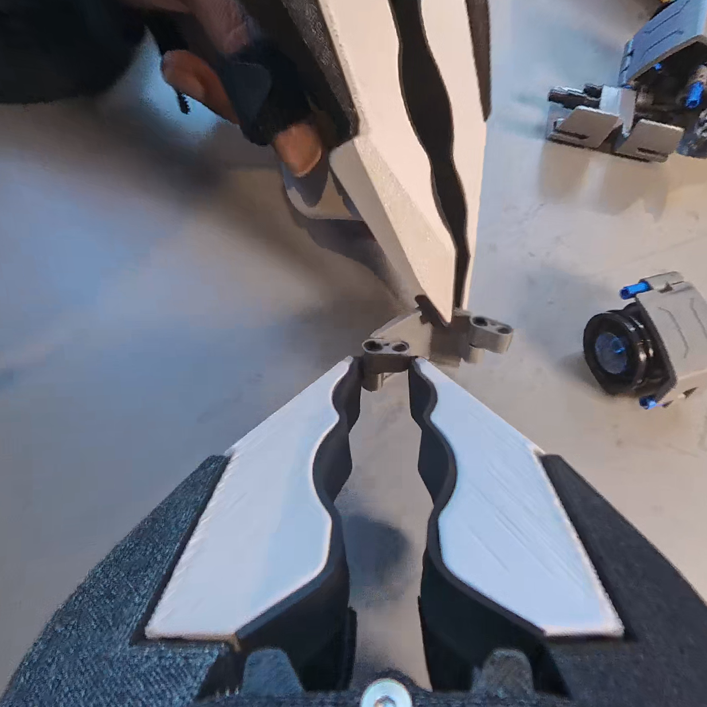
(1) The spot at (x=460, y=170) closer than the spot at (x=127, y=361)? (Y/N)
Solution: Y.
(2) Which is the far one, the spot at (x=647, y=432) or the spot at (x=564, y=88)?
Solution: The spot at (x=564, y=88).
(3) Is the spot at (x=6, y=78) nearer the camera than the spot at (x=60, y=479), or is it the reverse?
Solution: The spot at (x=60, y=479).
